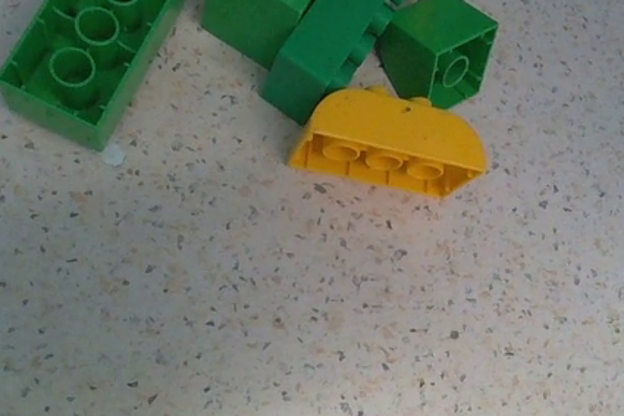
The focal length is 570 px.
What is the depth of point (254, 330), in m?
0.195
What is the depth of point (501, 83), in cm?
24.3
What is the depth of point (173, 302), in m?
0.189
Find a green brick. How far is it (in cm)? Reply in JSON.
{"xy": [436, 44], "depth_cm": 20.0}
